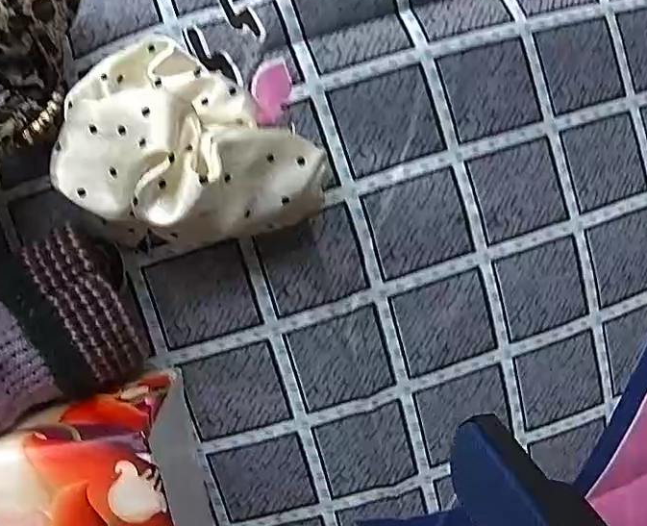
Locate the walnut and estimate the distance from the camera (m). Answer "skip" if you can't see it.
skip
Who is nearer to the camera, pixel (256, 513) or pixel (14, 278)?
pixel (14, 278)
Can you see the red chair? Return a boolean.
false
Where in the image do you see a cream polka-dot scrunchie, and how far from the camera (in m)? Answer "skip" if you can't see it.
(185, 145), 0.159 m
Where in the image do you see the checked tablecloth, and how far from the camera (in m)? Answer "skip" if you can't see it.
(484, 88), 0.210 m
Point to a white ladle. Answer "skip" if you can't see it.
skip
